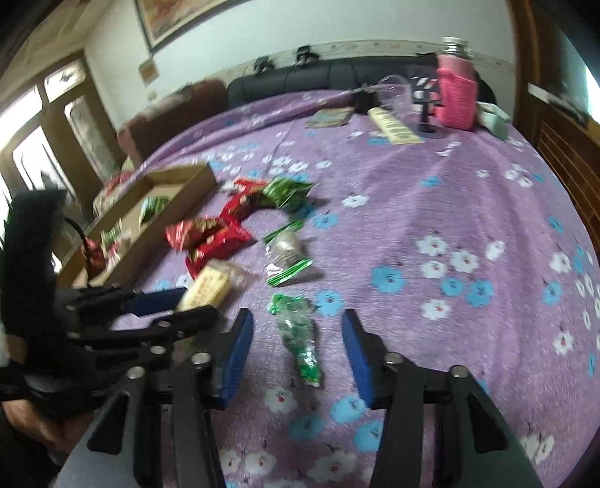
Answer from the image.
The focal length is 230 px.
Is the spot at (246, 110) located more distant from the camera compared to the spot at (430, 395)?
Yes

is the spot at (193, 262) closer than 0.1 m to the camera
No

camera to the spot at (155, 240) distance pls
Seen from the camera, the spot at (155, 240) lies at a depth of 0.238 m.

